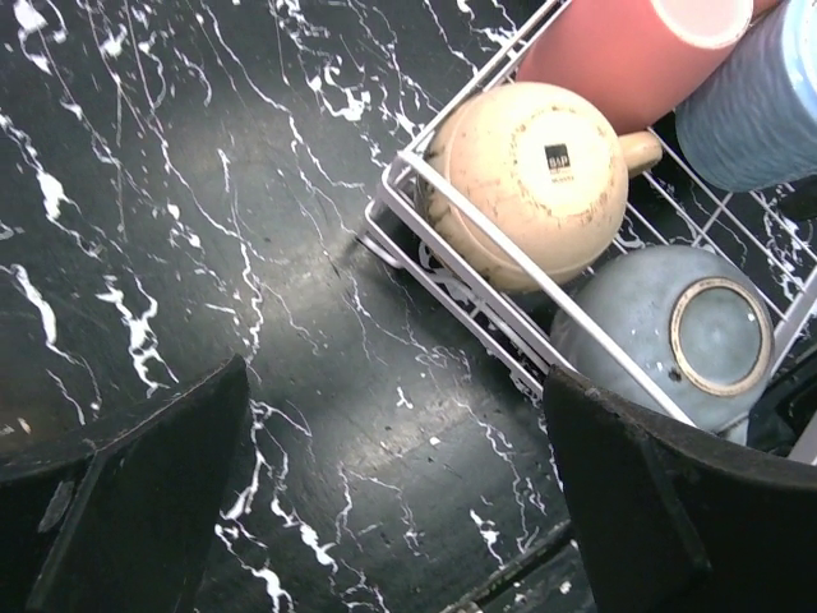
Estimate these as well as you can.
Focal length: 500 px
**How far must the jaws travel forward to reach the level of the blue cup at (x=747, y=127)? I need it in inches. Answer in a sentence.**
The approach depth from the fingertips to the blue cup at (x=747, y=127) is about 7.1 in.

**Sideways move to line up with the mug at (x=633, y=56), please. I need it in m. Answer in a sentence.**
Relative to the jaws, the side-to-side position of the mug at (x=633, y=56) is 0.109 m to the right.

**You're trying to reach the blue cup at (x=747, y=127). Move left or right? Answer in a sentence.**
To line up with the blue cup at (x=747, y=127), the gripper must shift right.

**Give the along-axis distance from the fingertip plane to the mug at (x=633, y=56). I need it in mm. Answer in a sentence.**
The gripper's remaining advance to be level with the mug at (x=633, y=56) is 155 mm.

